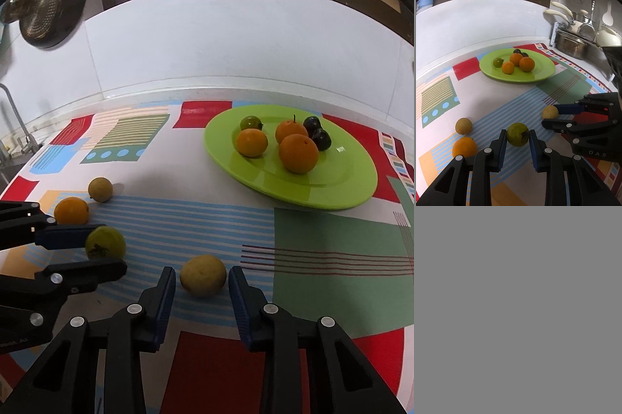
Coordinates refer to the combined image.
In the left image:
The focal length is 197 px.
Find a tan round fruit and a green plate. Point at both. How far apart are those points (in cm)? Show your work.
Tan round fruit: pixel (203, 275), depth ≈ 10.7 cm
Green plate: pixel (342, 188), depth ≈ 15.1 cm
Gap in the image plane ≈ 14.6 cm
Depth gap = 15.1 − 10.7 = 4.4 cm
Distance = √(gap in the image plane² + depth gap²) = √(14.6² + 4.4²) = 15.2 cm
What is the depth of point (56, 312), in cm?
6.9
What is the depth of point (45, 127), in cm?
37.7
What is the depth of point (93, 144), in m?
0.272
